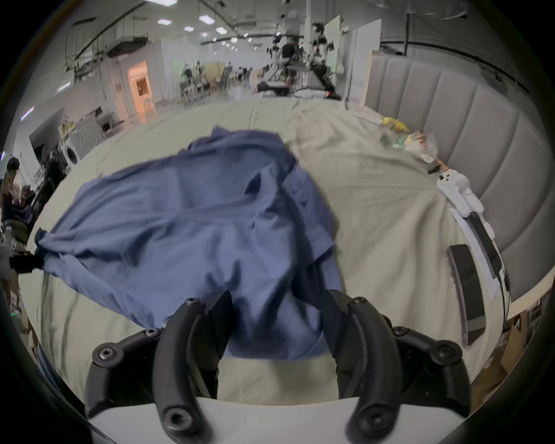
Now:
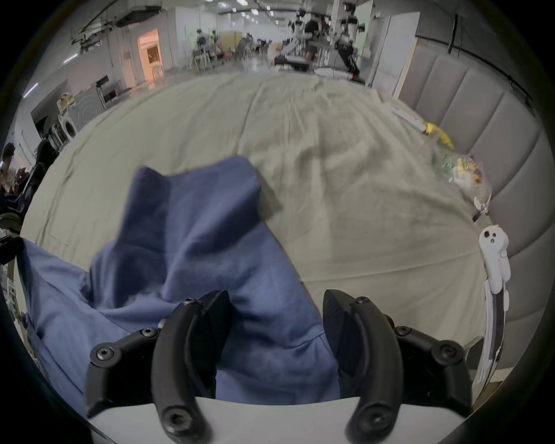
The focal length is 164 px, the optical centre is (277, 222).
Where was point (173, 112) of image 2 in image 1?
[192, 130]
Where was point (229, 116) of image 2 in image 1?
[237, 130]
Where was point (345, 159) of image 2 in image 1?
[312, 144]
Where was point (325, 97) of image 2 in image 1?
[300, 113]
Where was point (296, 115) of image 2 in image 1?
[280, 126]
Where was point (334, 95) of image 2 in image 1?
[307, 110]
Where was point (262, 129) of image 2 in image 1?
hidden
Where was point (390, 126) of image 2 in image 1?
[348, 124]
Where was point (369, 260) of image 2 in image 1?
[329, 181]
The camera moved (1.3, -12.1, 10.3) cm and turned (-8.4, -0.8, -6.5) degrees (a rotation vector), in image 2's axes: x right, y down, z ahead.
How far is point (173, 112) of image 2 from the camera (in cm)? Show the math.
In image 1: (192, 130)
Lens distortion: too large to triangulate
Estimated depth ≈ 26.0 cm
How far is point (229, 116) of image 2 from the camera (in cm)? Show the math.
In image 1: (237, 130)
Lens distortion: too large to triangulate
Estimated depth ≈ 23.4 cm
